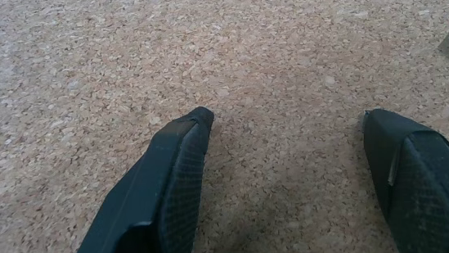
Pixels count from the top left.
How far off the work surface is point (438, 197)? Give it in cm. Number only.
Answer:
2.5
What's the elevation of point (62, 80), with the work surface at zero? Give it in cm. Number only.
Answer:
0.0
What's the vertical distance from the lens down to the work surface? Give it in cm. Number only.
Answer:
9.3
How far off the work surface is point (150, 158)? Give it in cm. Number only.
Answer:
2.0
